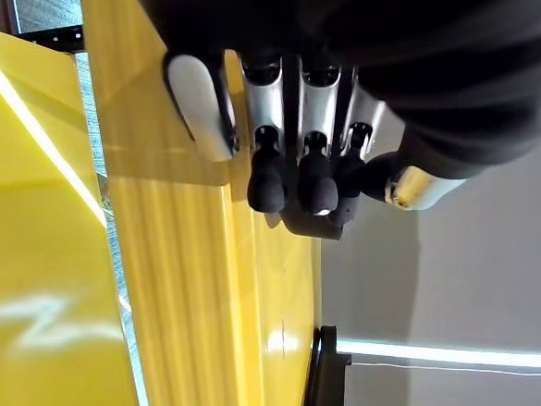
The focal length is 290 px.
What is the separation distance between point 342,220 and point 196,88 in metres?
0.076

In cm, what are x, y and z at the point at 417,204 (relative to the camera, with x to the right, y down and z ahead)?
(5.0, 0.1, 9.6)

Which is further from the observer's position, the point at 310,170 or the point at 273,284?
the point at 273,284

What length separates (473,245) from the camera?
0.664m

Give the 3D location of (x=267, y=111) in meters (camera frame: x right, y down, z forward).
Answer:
(-0.001, -0.030, 0.099)

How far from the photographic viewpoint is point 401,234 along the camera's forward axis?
0.700m

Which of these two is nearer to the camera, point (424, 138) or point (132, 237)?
point (424, 138)

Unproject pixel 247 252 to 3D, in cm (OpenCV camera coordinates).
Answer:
(-1.0, 2.2, 12.5)

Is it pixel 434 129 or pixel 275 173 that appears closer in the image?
pixel 434 129

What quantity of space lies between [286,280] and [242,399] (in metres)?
0.074

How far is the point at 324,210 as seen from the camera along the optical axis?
0.315 ft

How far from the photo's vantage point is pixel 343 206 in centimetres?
11.9

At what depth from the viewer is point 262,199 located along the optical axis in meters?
0.097

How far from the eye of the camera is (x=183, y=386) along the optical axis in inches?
5.48

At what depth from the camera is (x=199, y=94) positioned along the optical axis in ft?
0.280

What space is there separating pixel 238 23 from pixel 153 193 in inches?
3.29

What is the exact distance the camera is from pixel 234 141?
10.7 centimetres

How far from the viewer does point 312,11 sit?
5.4cm

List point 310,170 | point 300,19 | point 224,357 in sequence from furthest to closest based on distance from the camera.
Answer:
point 224,357 > point 310,170 > point 300,19

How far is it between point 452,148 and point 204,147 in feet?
0.250

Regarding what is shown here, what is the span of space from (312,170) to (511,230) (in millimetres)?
772

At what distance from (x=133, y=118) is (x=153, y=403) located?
5.52 inches

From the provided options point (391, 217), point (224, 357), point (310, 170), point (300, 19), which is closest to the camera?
point (300, 19)
